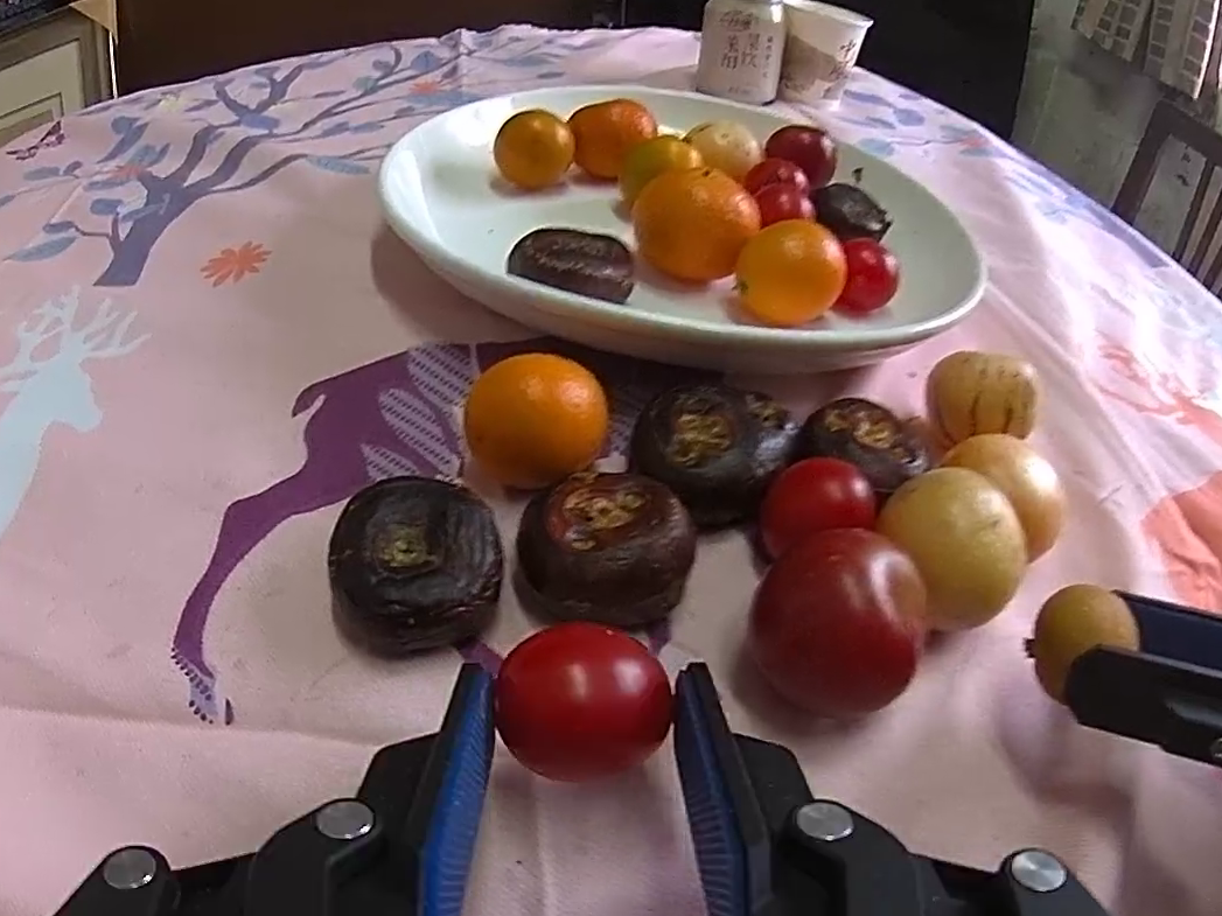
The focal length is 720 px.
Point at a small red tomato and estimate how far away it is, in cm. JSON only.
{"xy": [581, 701], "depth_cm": 11.5}
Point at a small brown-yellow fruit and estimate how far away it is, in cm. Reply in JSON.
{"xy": [1081, 617], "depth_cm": 12.9}
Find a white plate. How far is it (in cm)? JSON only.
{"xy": [452, 207], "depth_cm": 28.2}
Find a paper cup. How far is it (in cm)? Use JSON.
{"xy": [822, 33], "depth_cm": 43.9}
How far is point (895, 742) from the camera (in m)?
0.147
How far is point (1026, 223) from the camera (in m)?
0.346
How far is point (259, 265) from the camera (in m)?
0.269
